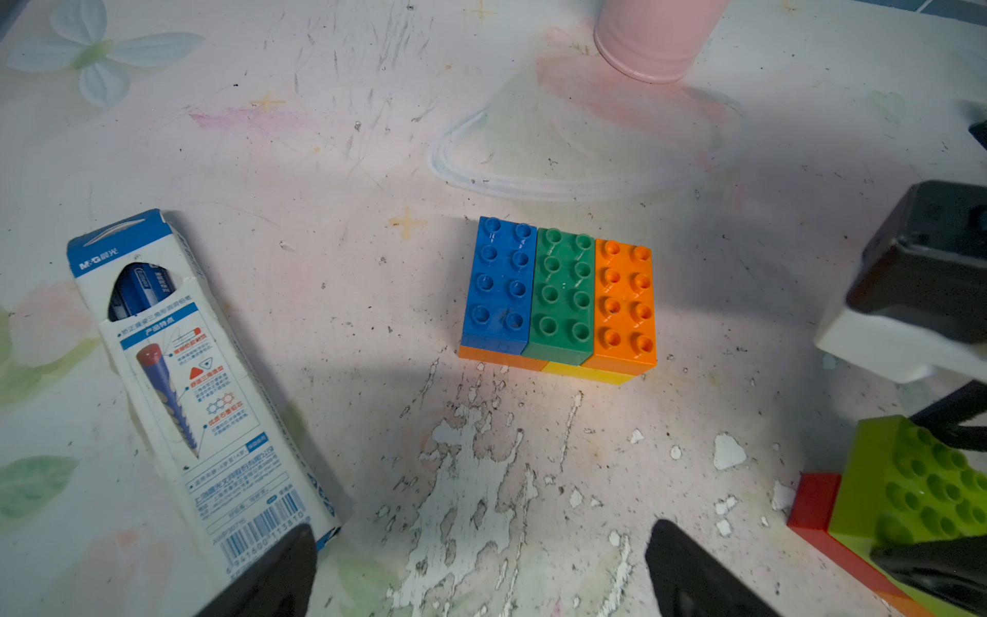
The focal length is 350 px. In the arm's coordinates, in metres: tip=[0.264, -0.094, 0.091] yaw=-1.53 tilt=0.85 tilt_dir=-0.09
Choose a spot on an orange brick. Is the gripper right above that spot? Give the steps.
Orange brick: pixel (468, 352)
Where the gripper would land: (459, 503)
Error right in the picture ≈ 0.003 m
Error up in the picture ≈ 0.070 m
Picture right, in the arm's axes = (cos(yaw), sin(yaw)) = (cos(-1.53), sin(-1.53)) = (0.041, -0.999)
Picture up, in the arm's axes = (-sin(yaw), cos(yaw)) = (0.999, 0.041)
Move = error right × picture right + error up × picture up = 0.003 × (0.041, -0.999) + 0.070 × (0.999, 0.041) = (0.070, 0.000) m
Goal = tip + move = (0.264, -0.094) + (0.070, 0.000) = (0.334, -0.094) m
Distance to move = √(0.070² + 0.000²) = 0.070 m
Lined up (within 0.02 m)? 0.070 ≥ 0.02, so no
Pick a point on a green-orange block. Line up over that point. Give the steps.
Green-orange block: pixel (560, 335)
Where the gripper would land: (459, 503)
Error right in the picture ≈ 0.045 m
Error up in the picture ≈ 0.070 m
Picture right, in the arm's axes = (cos(yaw), sin(yaw)) = (cos(-1.53), sin(-1.53)) = (0.041, -0.999)
Picture up, in the arm's axes = (-sin(yaw), cos(yaw)) = (0.999, 0.041)
Move = error right × picture right + error up × picture up = 0.045 × (0.041, -0.999) + 0.070 × (0.999, 0.041) = (0.072, -0.042) m
Goal = tip + move = (0.264, -0.094) + (0.072, -0.042) = (0.336, -0.136) m
Distance to move = √(0.072² + (-0.042)²) = 0.083 m
Lined up before the move (within 0.02 m)? 0.083 ≥ 0.02, so no
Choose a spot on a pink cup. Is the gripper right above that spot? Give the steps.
Pink cup: pixel (649, 35)
Where the gripper would land: (459, 503)
Error right in the picture ≈ 0.140 m
Error up in the picture ≈ 0.308 m
Picture right, in the arm's axes = (cos(yaw), sin(yaw)) = (cos(-1.53), sin(-1.53)) = (0.041, -0.999)
Picture up, in the arm's axes = (-sin(yaw), cos(yaw)) = (0.999, 0.041)
Move = error right × picture right + error up × picture up = 0.140 × (0.041, -0.999) + 0.308 × (0.999, 0.041) = (0.313, -0.127) m
Goal = tip + move = (0.264, -0.094) + (0.313, -0.127) = (0.577, -0.221) m
Distance to move = √(0.313² + (-0.127)²) = 0.338 m
Lined up (within 0.02 m)? 0.338 ≥ 0.02, so no
